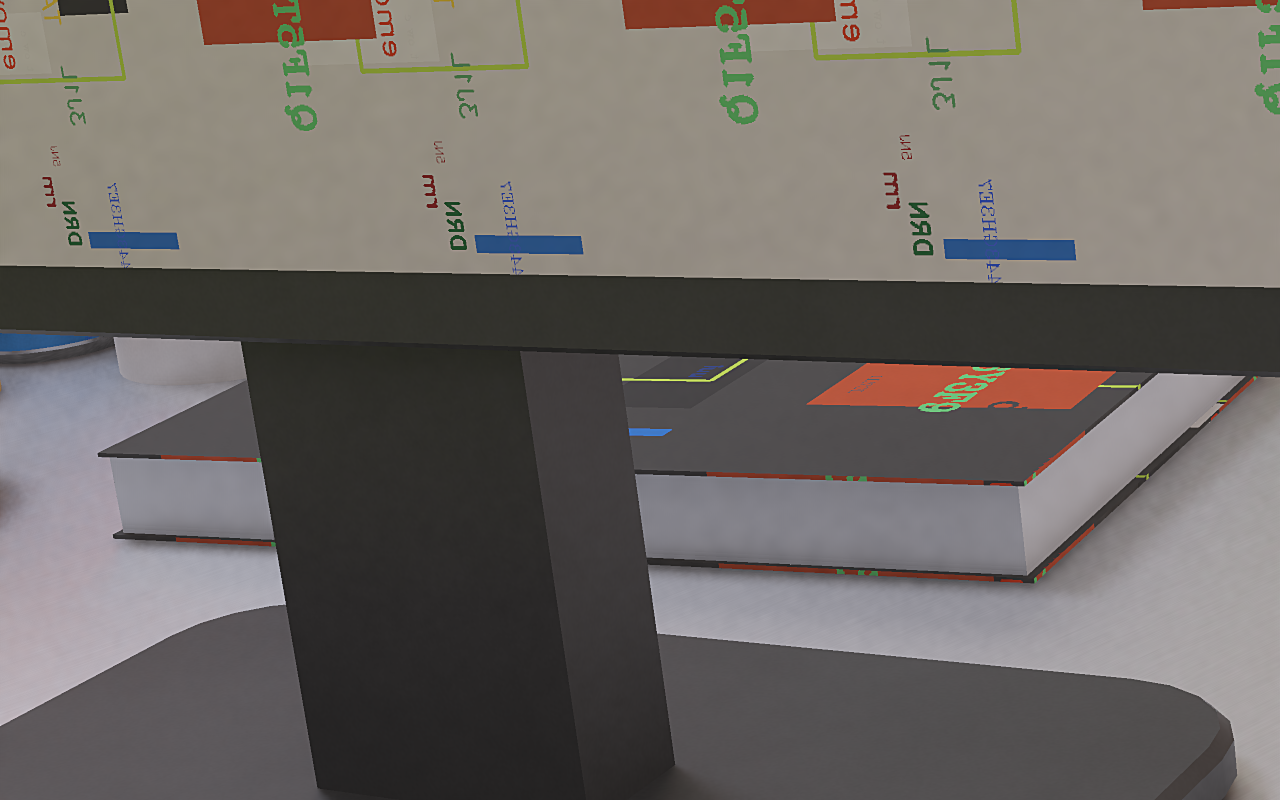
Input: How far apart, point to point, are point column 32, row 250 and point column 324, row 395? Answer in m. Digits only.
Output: 0.055
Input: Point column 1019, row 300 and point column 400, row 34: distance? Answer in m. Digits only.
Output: 0.101
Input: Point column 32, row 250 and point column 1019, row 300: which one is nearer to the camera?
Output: point column 1019, row 300
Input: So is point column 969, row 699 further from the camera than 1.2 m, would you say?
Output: nope
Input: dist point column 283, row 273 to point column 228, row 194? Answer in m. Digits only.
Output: 0.015
